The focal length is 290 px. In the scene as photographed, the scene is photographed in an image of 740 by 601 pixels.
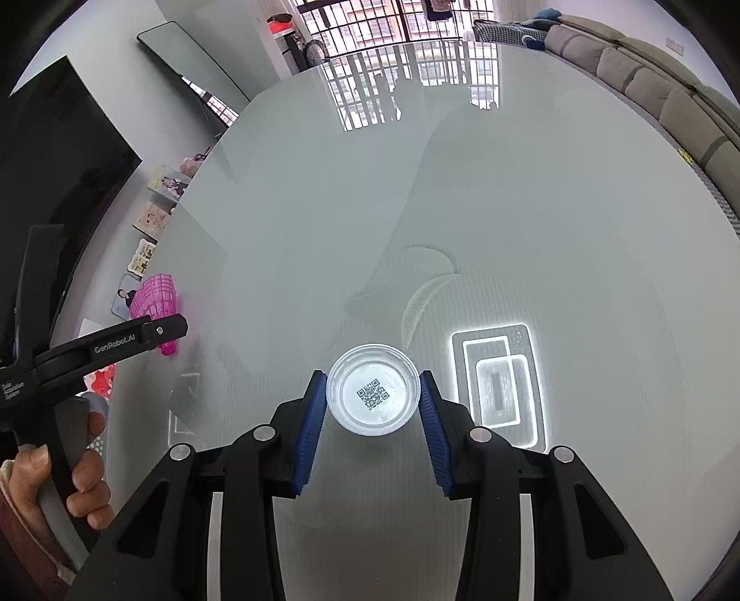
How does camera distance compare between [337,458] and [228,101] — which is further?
[228,101]

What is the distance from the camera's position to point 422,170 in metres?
0.226

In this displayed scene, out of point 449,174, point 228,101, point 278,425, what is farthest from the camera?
point 228,101

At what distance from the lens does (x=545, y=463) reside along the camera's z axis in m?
0.064

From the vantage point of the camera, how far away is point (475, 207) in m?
0.193

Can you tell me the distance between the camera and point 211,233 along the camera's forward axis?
0.268 metres

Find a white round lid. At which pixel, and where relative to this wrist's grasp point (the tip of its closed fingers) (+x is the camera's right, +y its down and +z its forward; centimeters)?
[372, 390], offset (-0.1, -0.7, -1.7)

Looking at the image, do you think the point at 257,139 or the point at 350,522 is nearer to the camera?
the point at 350,522

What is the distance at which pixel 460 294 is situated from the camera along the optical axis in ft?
0.547

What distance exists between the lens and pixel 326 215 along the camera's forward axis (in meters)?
0.226

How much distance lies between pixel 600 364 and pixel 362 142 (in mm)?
302

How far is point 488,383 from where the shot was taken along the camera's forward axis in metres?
0.140

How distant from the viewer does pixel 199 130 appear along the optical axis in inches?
49.65

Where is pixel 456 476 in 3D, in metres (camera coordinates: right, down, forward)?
(0.022, 0.042, 0.064)

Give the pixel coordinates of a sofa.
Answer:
(647, 69)

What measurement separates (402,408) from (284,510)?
0.102 m

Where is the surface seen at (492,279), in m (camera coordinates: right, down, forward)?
(0.075, -0.023, 0.165)

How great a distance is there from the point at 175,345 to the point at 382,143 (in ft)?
0.934

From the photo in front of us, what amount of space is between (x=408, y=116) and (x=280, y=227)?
21.2 centimetres
